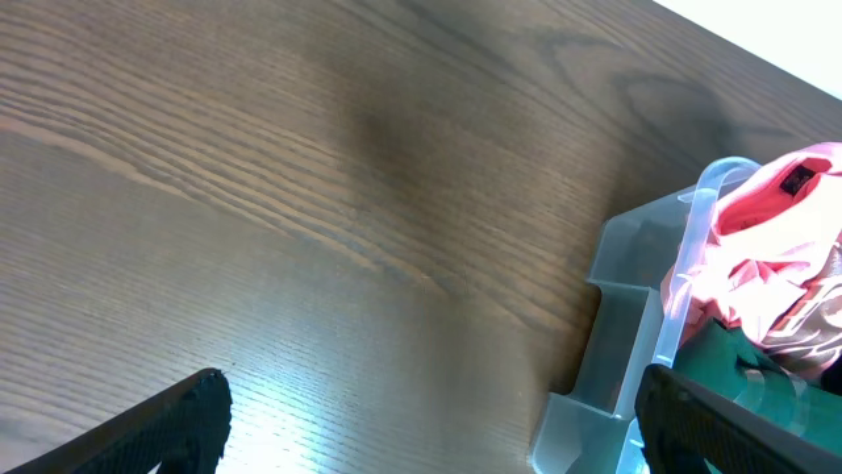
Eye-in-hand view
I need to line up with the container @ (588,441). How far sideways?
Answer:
Right 0.122 m.
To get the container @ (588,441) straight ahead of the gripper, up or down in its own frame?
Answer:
Down.
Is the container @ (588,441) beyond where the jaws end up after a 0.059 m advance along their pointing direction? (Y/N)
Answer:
Y.
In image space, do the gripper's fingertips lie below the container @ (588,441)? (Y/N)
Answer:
N.
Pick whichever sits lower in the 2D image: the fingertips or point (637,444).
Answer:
Point (637,444).
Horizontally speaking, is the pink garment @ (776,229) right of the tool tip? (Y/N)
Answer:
Y.
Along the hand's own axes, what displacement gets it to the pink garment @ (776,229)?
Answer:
Right 0.204 m, down 0.030 m and forward 0.150 m.
